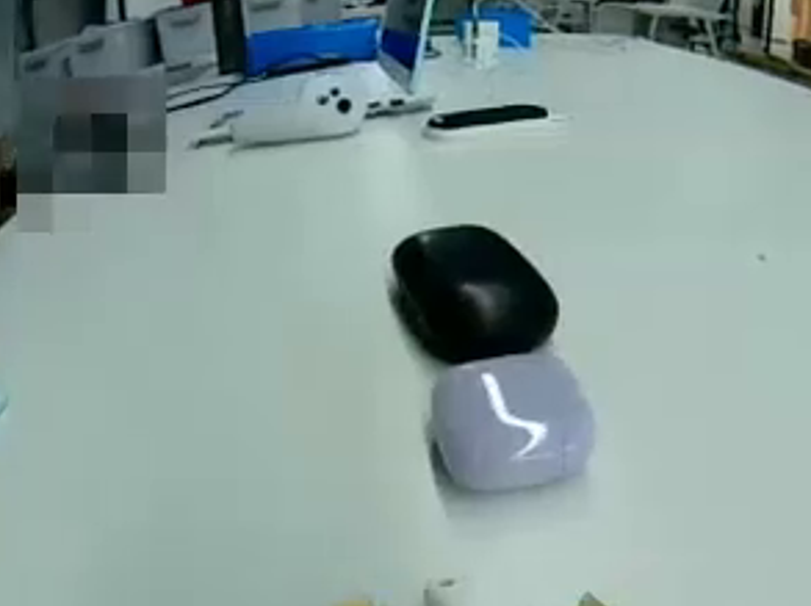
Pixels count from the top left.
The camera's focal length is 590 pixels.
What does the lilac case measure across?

Approximately 48mm

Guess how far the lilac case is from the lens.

Approximately 169mm

